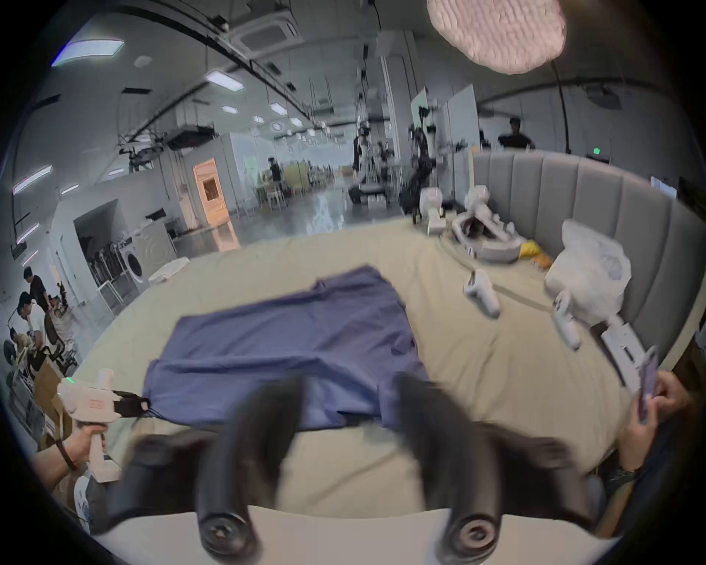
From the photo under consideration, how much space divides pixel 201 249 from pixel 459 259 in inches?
173.61

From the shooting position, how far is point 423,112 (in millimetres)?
1911

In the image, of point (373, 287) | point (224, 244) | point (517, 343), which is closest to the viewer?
point (517, 343)

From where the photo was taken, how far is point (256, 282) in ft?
2.140

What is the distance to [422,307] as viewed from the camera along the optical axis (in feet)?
1.434

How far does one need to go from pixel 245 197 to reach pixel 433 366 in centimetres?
728.0

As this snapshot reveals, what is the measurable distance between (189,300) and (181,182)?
7.806 m

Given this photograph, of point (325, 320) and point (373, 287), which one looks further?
point (373, 287)

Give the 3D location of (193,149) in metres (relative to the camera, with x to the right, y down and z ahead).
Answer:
(-5.536, -4.604, 4.843)

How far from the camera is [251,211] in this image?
5899 millimetres

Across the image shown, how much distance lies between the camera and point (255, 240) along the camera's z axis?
3103mm

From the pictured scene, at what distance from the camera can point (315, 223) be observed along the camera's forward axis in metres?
3.228

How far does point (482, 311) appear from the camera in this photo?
15.30 inches

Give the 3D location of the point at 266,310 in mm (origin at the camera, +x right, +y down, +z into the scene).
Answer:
(-224, 71, 508)

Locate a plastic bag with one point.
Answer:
(589,276)

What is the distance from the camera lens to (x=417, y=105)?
287.5cm

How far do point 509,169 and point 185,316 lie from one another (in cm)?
129.3

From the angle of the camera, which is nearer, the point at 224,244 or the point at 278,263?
the point at 278,263
